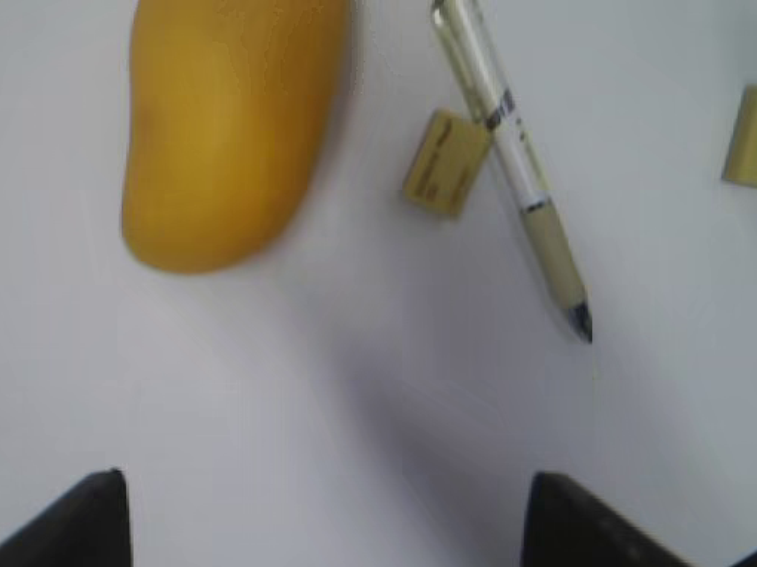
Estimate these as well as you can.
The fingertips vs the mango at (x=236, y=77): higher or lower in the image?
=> lower
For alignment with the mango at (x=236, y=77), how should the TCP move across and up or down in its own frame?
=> left: 0.9 inches, up: 2.6 inches
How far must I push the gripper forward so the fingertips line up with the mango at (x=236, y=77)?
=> 4.6 inches
